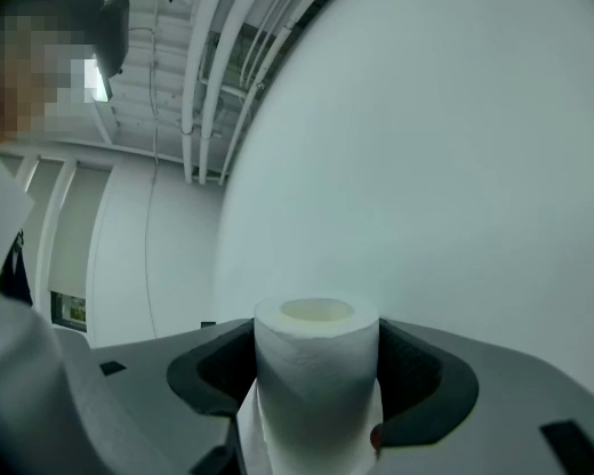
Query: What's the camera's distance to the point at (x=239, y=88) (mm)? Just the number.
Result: 887
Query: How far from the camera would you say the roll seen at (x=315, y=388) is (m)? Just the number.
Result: 0.059
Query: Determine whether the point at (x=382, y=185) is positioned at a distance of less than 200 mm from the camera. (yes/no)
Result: yes
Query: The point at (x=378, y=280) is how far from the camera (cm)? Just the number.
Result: 9.7
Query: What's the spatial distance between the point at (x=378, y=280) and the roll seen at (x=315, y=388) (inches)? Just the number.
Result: 2.7
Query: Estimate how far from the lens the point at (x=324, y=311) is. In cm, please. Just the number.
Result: 9.4
